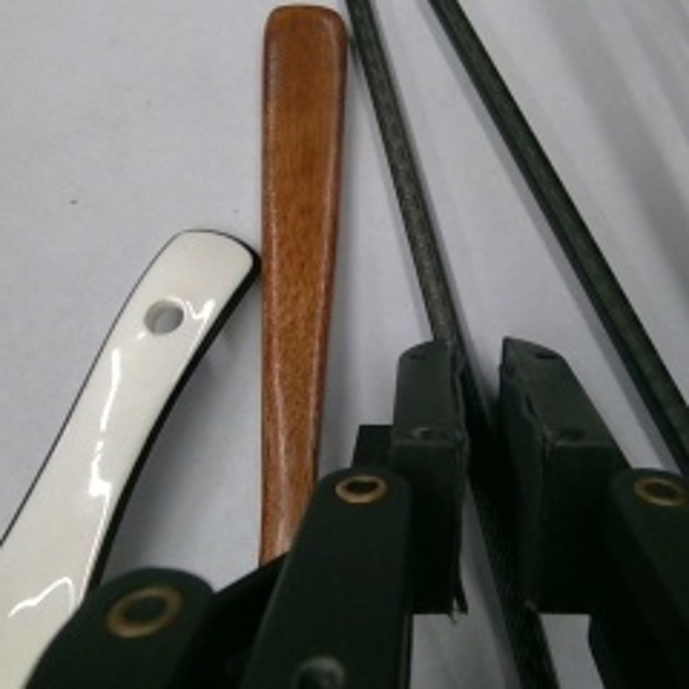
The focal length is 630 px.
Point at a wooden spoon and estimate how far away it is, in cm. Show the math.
Location: (300, 216)
Opposite edges: (262, 283), (331, 285)
Size in the image = sqrt((331 - 262)^2 + (285 - 283)^2) = 69 px
Real size ≈ 1.2 cm
Depth = focal length * real size / size in the image = 630 * 1.2 / 69 = 11.0 cm
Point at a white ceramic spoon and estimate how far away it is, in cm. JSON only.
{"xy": [122, 417], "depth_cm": 9.7}
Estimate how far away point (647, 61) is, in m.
0.124
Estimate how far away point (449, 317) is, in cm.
11.1
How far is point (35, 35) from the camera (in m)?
0.124
